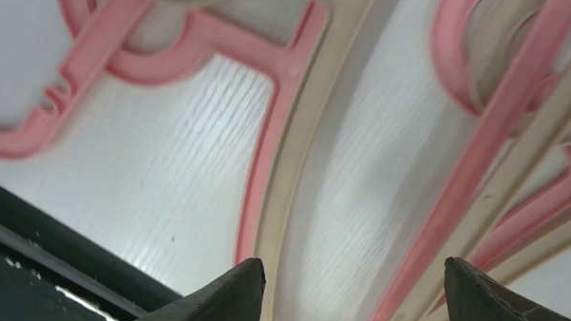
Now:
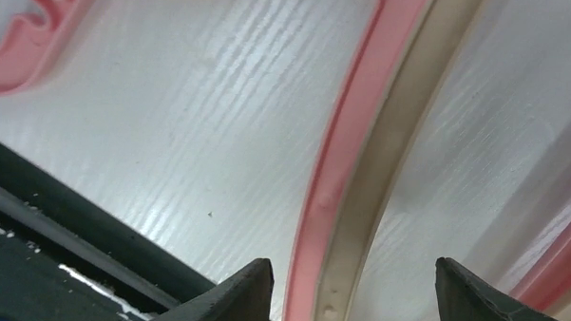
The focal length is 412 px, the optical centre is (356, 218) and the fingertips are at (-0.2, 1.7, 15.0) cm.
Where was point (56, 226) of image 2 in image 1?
[53, 258]
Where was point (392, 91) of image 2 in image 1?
[286, 145]
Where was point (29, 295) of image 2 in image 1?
[30, 315]
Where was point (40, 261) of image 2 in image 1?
[41, 285]
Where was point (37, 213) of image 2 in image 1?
[38, 248]
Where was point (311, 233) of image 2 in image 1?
[245, 249]
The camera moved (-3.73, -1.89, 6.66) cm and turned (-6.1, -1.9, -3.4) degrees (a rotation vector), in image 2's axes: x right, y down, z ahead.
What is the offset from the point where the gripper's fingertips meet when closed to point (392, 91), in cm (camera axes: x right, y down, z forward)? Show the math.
Same point in image 1: (286, 145)
Lens distortion: small
Without the rotation = (286, 145) rotated by (6.1, 1.9, 3.4) degrees = (304, 95)
Parallax in x = 304 − 392 = -88 px
Pixels from centre = 304 − 356 = -52 px
Depth = (focal length × move right − pixels from centre × move ahead) / parallax = (412 × (-3.73) − (-52) × 6.66) / (-88) = (-1536.76 − (-346.32)) / (-88) = -1190.44 / (-88) = 13.5 cm
Right of the camera = (x − centre x) × depth / focal length = (392 − 356) × 13.5 / 412 = 1.2 cm
Down from the camera = (y − centre y) × depth / focal length = (91 − 218) × 13.5 / 412 = -4.2 cm
Offset = (right, down, depth) − fingertips = (1.2, -4.2, 13.5) − (-0.2, 1.7, 15.0) = (1.4, -5.9, -1.5) cm
If I closed now, would that point be between the fingertips? no
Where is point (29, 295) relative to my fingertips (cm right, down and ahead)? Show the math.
Same point in image 1: (30, 315)
Lens distortion: small
Without the rotation = (30, 315) rotated by (6.1, 1.9, 3.4) degrees = (53, 250)
Parallax in y = 250 − 295 = -45 px
Pixels from centre = 250 − 218 = 32 px
Depth = (focal length × move down − pixels from centre × move ahead) / parallax = (412 × (-1.89) − 32 × 6.66) / (-45) = (-778.68 − 213.12) / (-45) = -991.8 / (-45) = 22.0 cm
Right of the camera ≈ -17.7 cm
Down from the camera ≈ 4.2 cm
Offset = (right, down, depth) − fingertips = (-17.7, 4.2, 22.0) − (-0.2, 1.7, 15.0) = (-17.5, 2.5, 7.0) cm
If I closed now, would that point be between the fingertips? no
